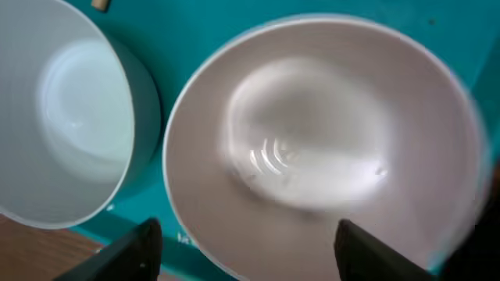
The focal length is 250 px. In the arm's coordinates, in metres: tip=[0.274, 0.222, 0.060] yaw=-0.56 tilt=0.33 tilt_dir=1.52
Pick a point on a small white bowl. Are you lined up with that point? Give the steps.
Small white bowl: pixel (328, 156)
Spot straight below the gripper: (262, 188)
Gap right in the picture ~ 0.035 m
Gap up in the picture ~ 0.021 m
Picture right, in the arm's axes = (cos(yaw), sin(yaw)) = (cos(-0.56), sin(-0.56)) = (0.847, -0.531)
Picture up, in the arm's axes = (-sin(yaw), cos(yaw)) = (0.531, 0.847)
Move = gap right * picture right + gap up * picture up = 0.035 * (0.847, -0.531) + 0.021 * (0.531, 0.847) = (0.041, -0.001) m
Goal = tip + move = (0.274, 0.222) + (0.041, -0.001) = (0.315, 0.221) m
Length of the move = sqrt(0.041**2 + (-0.001)**2) = 0.041 m
Lined up (within 0.02 m)? 0.041 >= 0.02, so no
